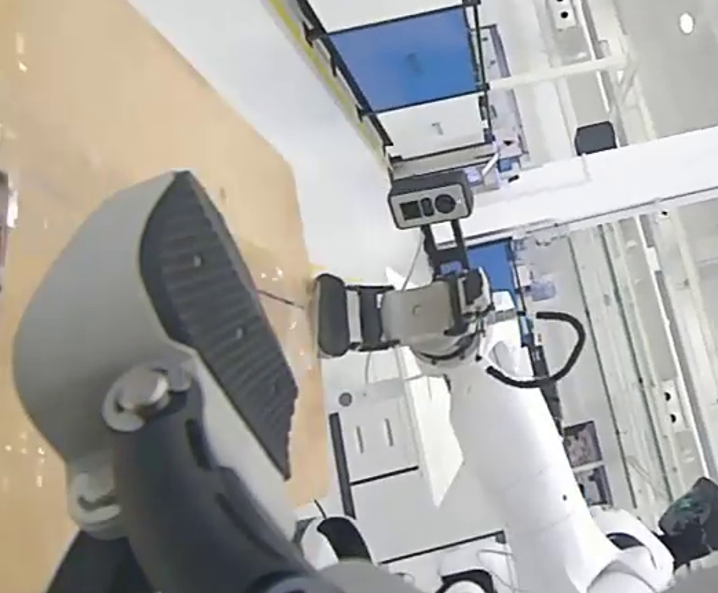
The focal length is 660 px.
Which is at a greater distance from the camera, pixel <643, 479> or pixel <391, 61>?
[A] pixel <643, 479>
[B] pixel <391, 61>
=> A
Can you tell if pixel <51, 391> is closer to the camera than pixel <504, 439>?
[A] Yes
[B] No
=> A
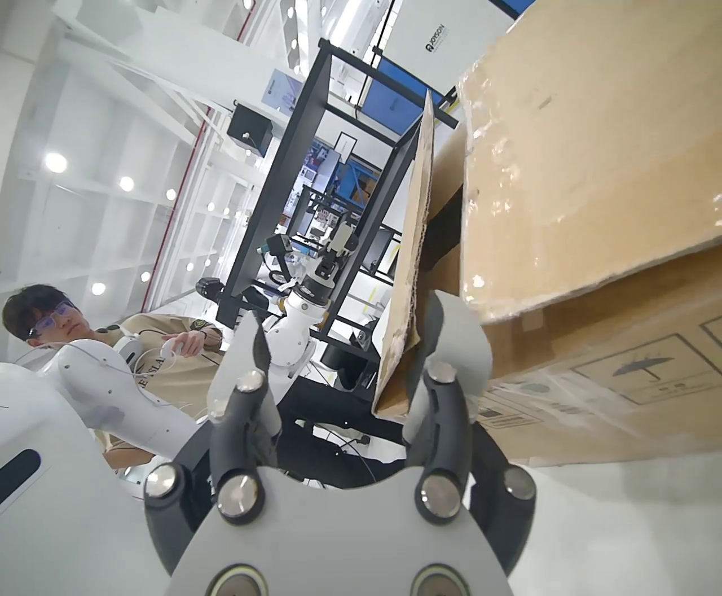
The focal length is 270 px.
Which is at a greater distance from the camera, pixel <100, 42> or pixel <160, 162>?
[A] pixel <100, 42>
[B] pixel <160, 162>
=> B
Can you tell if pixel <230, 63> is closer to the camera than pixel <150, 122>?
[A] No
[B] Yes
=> B
